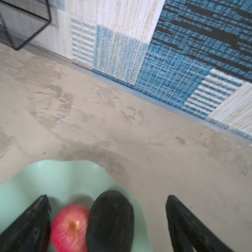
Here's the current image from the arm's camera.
With respect to the fingers, the apple at pixel (70,229) is located on the left.
Depth aside, aligning with the avocado at pixel (110,222) needs a move of 0.004 metres to the right and 0.070 metres down.
The vertical component of the apple at pixel (70,229)'s offset from the gripper axis, in the wrist image, is 0.098 metres down.
